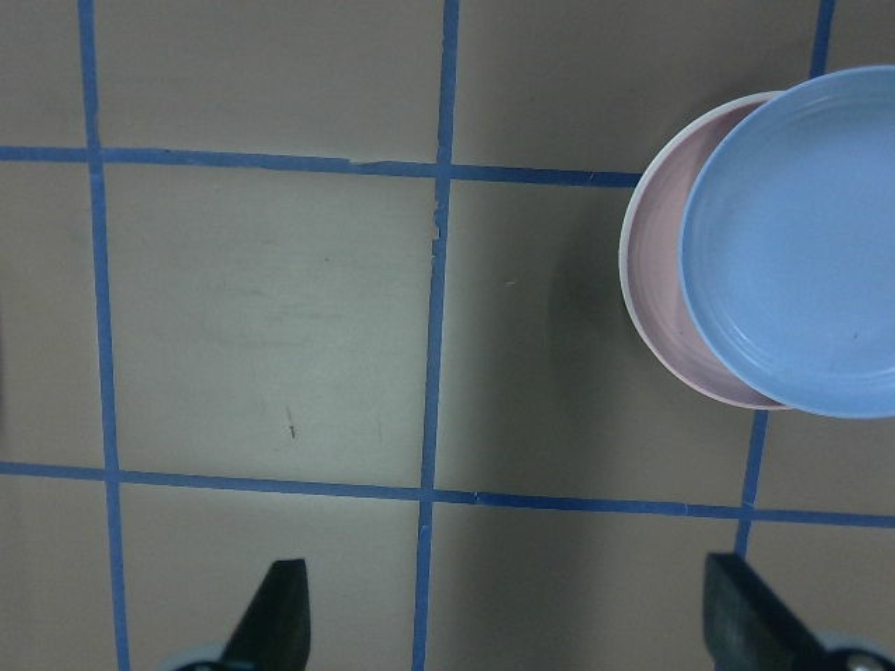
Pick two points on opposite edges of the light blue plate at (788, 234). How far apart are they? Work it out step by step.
Physical size: about 19.7 cm
Edge pixels: (787, 92), (787, 403)
Apparent size = 403 - 92 = 311 px
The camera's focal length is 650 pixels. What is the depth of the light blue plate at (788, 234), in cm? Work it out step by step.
Distance from the camera = focal length * physical size / apparent size = 650 * 19.7 / 311 = 41.2 cm
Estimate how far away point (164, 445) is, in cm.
49.3
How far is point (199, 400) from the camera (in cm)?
48.5
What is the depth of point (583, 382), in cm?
47.4
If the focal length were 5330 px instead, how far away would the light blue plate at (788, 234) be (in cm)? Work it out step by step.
Distance from the camera = focal length * physical size / apparent size = 5330 * 19.7 / 311 = 337.6 cm
